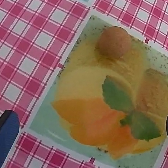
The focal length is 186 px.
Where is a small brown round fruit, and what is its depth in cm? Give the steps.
Location: (114, 42)
Opposite edges: (99, 36), (130, 50)
Apparent size = sqrt((130 - 99)^2 + (50 - 36)^2) = 34 px
Actual size ≈ 2.8 cm
Depth = focal length * actual size / apparent size = 186 * 2.8 / 34 = 15.3 cm
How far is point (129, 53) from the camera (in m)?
0.167
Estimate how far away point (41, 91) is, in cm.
14.7
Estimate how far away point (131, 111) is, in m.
0.154
